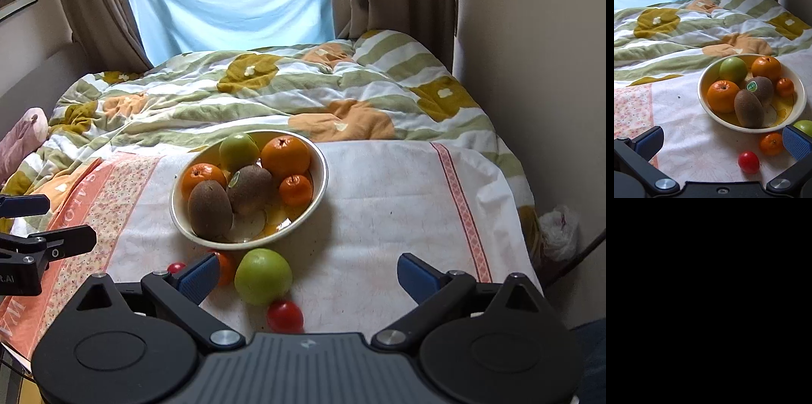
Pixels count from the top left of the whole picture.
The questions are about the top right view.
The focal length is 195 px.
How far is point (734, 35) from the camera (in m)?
0.89
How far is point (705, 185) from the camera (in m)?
0.06
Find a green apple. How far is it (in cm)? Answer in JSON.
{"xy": [733, 69], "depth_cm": 36.9}
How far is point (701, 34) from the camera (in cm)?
86.9
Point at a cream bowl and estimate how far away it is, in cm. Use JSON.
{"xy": [800, 103], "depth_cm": 32.7}
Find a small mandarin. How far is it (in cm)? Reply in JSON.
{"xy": [784, 86], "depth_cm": 35.4}
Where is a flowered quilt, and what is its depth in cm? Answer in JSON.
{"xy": [634, 43], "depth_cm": 86.6}
